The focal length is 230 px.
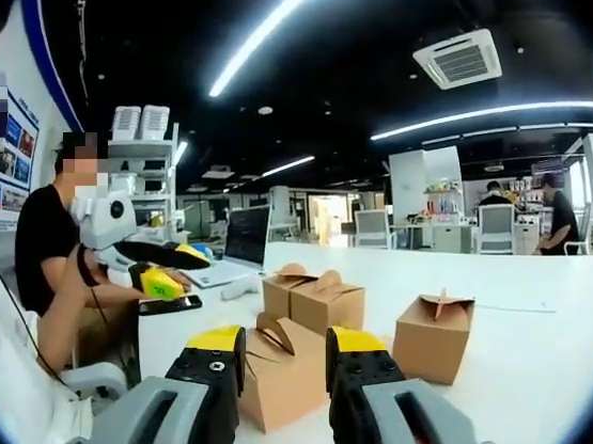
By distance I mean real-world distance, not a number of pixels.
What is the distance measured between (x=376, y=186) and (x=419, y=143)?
5.430ft

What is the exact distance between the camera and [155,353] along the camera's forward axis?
270mm

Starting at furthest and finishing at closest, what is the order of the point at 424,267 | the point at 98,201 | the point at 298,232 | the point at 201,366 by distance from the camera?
the point at 298,232
the point at 424,267
the point at 98,201
the point at 201,366

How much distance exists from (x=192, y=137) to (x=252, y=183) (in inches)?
91.25

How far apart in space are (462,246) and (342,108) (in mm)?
2721

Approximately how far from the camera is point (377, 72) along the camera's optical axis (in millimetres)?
2200

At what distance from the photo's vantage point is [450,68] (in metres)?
1.519

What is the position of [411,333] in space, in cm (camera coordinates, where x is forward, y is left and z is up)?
(21.8, -13.8, -13.1)

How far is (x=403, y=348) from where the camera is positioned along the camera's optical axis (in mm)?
224

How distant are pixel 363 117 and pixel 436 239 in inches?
91.11

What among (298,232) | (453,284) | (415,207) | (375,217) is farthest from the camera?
(298,232)

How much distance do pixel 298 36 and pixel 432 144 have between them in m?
4.174

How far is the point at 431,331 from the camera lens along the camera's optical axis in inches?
7.90

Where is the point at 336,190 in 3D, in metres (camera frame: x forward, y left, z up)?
(5.712, -1.021, 0.811)

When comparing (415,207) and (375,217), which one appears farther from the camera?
(415,207)

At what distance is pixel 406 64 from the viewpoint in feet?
6.389

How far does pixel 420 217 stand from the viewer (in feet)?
11.067

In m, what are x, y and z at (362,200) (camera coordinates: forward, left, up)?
(5.719, -1.738, 0.573)

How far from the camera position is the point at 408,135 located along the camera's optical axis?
4.145 metres

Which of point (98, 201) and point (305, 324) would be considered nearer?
point (98, 201)

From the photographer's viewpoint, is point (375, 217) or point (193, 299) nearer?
point (193, 299)

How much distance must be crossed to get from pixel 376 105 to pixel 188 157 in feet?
13.497

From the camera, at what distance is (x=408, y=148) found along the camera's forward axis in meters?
4.915
